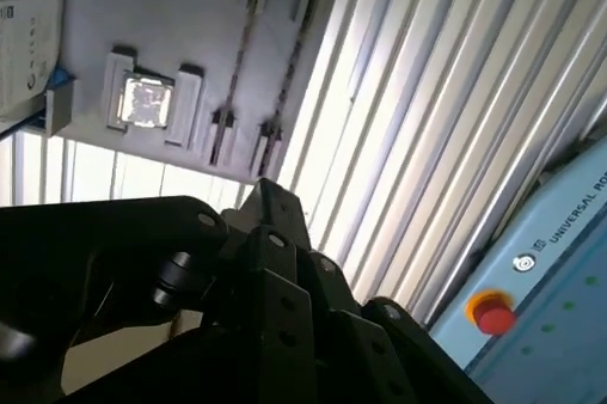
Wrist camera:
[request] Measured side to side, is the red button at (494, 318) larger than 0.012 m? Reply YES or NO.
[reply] YES.
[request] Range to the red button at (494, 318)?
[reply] Approximately 37.9 cm.
